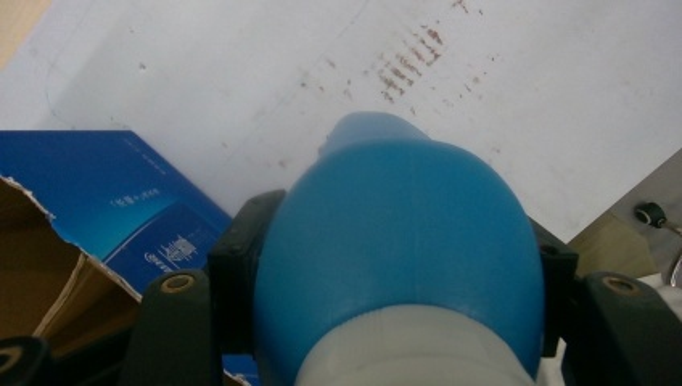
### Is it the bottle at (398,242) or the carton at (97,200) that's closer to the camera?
bottle

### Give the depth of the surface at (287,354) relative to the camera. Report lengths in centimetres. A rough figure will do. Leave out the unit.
7

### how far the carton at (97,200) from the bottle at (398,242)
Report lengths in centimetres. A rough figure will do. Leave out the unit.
23

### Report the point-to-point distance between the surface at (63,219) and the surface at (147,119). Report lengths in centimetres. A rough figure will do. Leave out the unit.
17

